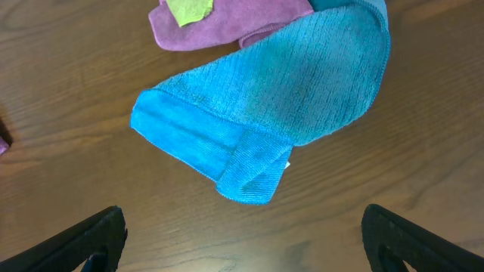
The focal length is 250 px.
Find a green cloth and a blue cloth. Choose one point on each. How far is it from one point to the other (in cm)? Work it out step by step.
Green cloth: at (187, 13), depth ≈ 27.0 cm
Blue cloth: at (228, 115), depth ≈ 27.2 cm
Offset across the image ≈ 12.1 cm
Depth offset = 27.2 - 27.0 = 0.2 cm
Total distance = √(offset across the image² + depth offset²) = √(12.1² + 0.2²) = 12.1 cm
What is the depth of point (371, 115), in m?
0.254
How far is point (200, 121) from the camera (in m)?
0.281
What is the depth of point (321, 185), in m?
0.250
